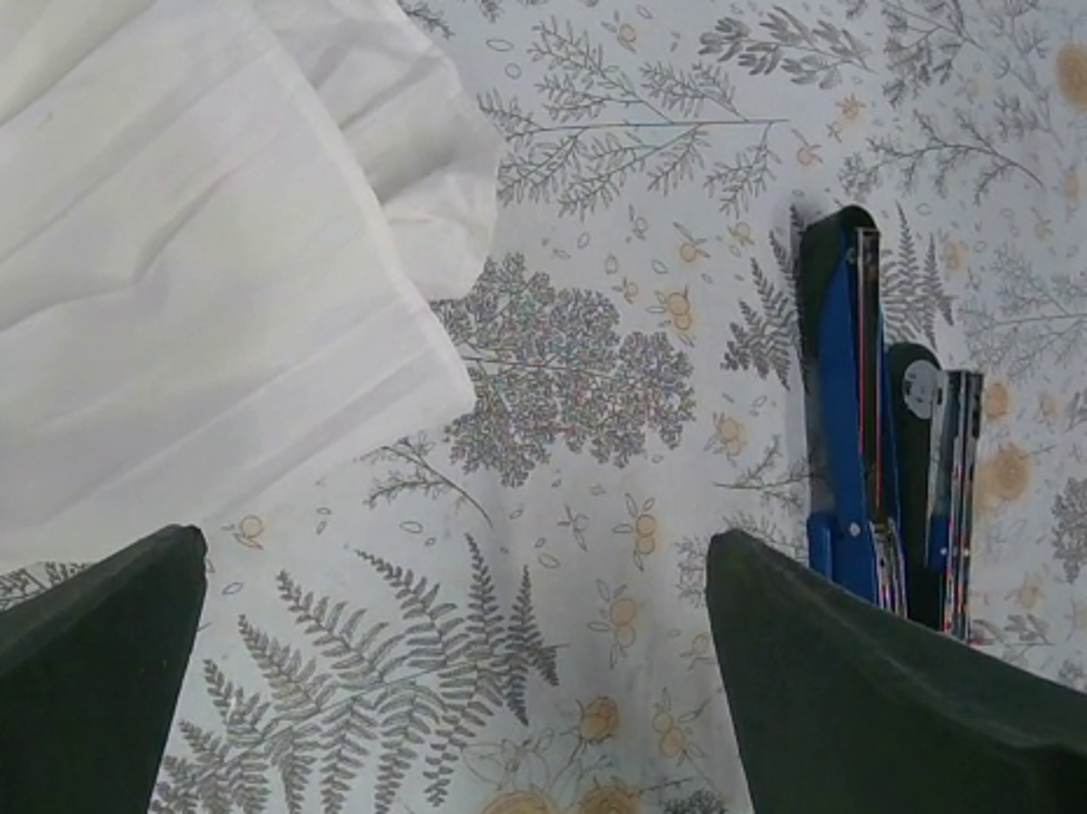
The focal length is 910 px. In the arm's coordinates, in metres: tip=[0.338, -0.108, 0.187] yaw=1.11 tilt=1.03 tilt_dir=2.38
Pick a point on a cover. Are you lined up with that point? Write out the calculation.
Cover: at (457, 794)
Going straight down, the gripper lands at: (248, 523)
Gap right in the picture ~ 0.085 m
Gap up in the picture ~ -0.101 m
Picture right, in the arm's axes = (cos(yaw), sin(yaw)) = (cos(1.11), sin(1.11)) = (0.445, 0.896)
Picture up, in the arm's axes = (-sin(yaw), cos(yaw)) = (-0.896, 0.445)
Move = gap right * picture right + gap up * picture up = 0.085 * (0.445, 0.896) + (-0.101) * (-0.896, 0.445) = (0.128, 0.031) m
Goal = tip + move = (0.338, -0.108) + (0.128, 0.031) = (0.466, -0.077) m
Length of the move = sqrt(0.128**2 + 0.031**2) = 0.132 m
Lined up (within 0.02 m)? 0.132 >= 0.02, so no
